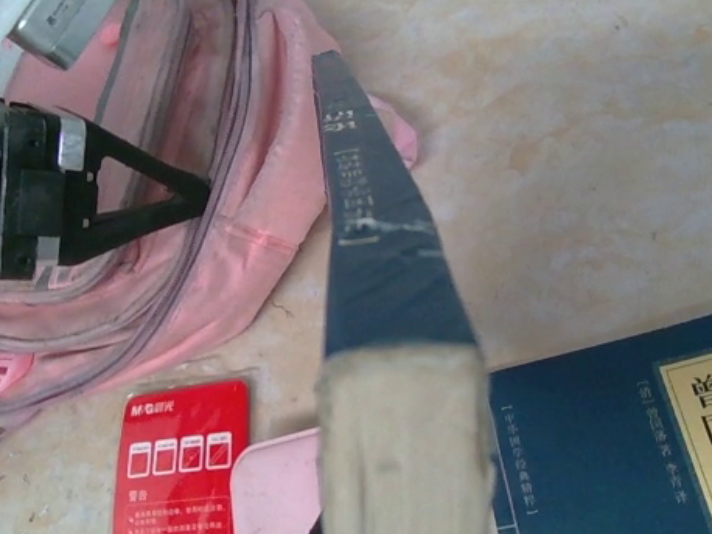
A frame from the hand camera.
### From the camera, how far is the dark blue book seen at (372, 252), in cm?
~7.8 cm

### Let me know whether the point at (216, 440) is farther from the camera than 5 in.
yes

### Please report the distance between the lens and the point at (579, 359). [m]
~0.264 m

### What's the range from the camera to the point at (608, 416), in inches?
~9.8 in

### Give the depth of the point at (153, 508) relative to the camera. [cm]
~31.8 cm

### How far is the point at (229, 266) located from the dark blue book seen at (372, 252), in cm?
~24.4 cm

